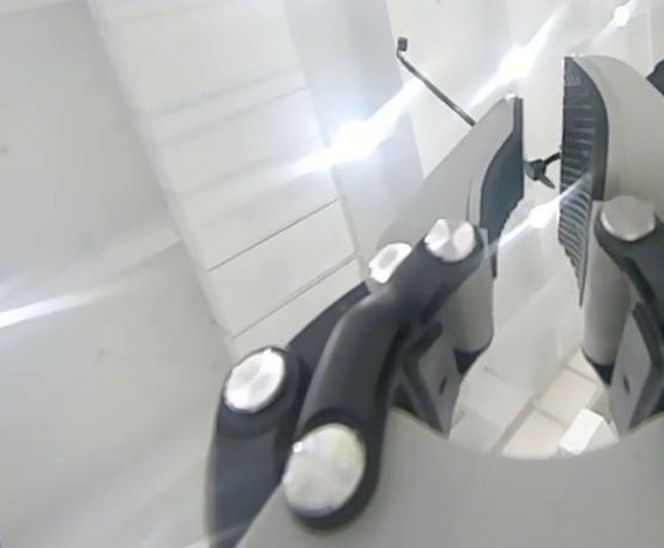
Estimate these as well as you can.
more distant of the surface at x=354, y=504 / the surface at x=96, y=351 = the surface at x=96, y=351
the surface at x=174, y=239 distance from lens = 3.61 metres
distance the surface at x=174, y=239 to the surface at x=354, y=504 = 3.64 metres
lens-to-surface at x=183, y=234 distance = 3.53 metres
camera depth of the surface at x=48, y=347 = 3.58 metres
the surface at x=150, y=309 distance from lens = 3.85 metres
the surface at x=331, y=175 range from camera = 3.89 metres
